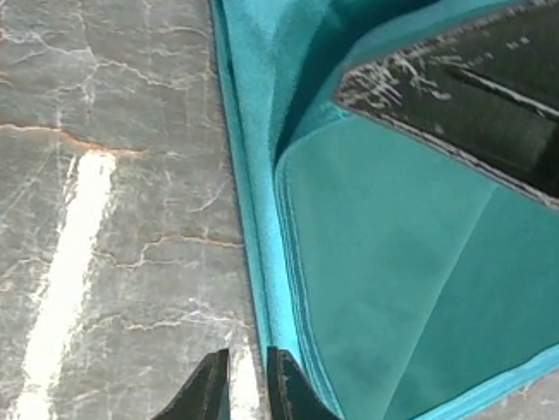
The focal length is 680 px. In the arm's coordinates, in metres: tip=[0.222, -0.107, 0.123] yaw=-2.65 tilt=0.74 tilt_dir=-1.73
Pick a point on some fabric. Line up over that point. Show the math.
Fabric: pixel (422, 288)
Where the gripper would land: (95, 249)
Gap right in the image ≈ 0.160 m
Gap up in the image ≈ -0.042 m
Image right, in the arm's axes = (cos(yaw), sin(yaw)) = (cos(-2.65), sin(-2.65)) = (-0.882, -0.472)
Image up, in the arm's axes = (-sin(yaw), cos(yaw)) = (0.472, -0.882)
Move = gap right × image right + gap up × image up = 0.160 × (-0.882, -0.472) + (-0.042) × (0.472, -0.882) = (-0.161, -0.038) m
Goal = tip + move = (0.222, -0.107) + (-0.161, -0.038) = (0.061, -0.145) m
Length of the move = √((-0.161)² + (-0.038)²) = 0.165 m
Lined up before the move (within 0.02 m)? 0.165 ≥ 0.02, so no
